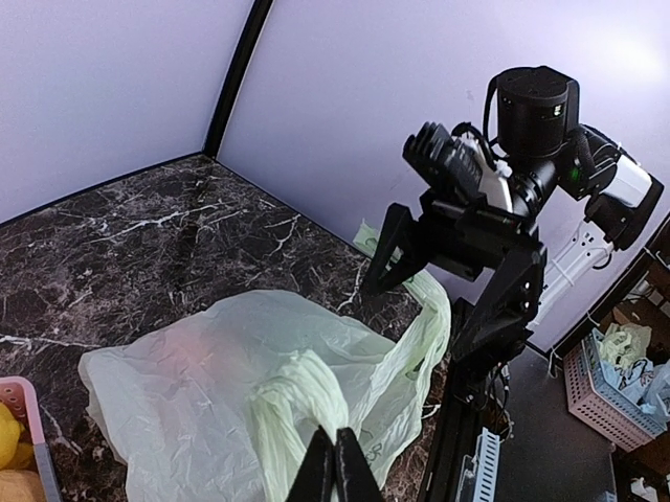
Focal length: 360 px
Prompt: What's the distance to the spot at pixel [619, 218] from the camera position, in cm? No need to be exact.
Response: That's 40 cm.

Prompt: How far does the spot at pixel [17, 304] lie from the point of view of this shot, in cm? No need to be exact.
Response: Depth: 33 cm.

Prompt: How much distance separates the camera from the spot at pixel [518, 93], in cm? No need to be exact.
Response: It's 21 cm away.

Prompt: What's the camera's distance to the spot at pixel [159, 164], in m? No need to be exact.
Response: Around 0.74 m.

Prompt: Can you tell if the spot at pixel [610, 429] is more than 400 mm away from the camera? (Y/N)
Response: Y

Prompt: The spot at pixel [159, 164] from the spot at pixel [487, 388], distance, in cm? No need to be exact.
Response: 82 cm or so.

